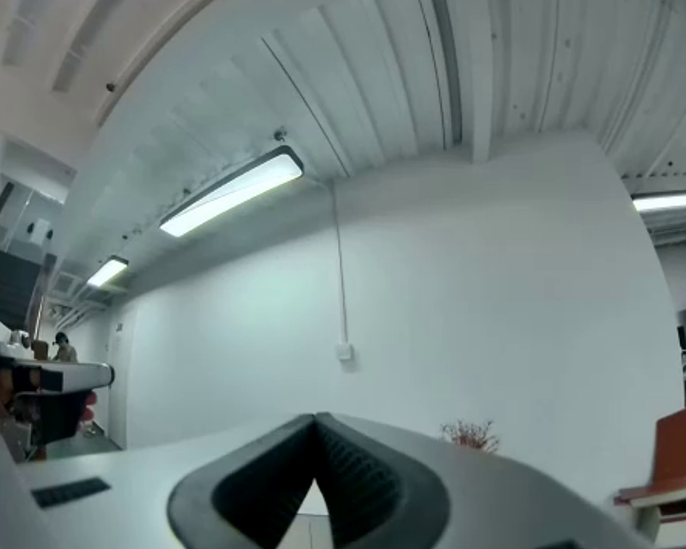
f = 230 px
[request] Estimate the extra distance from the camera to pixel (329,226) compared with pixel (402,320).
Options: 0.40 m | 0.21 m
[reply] 0.40 m
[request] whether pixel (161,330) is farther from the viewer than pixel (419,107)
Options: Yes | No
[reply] Yes
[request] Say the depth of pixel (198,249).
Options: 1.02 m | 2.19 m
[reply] 2.19 m
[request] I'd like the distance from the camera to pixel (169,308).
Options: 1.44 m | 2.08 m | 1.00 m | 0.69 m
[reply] 2.08 m
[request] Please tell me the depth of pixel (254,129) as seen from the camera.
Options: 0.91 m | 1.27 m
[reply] 1.27 m
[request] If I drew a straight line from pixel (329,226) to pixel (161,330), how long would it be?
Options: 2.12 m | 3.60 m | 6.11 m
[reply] 2.12 m
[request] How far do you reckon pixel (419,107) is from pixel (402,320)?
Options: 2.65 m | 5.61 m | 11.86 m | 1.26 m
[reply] 1.26 m
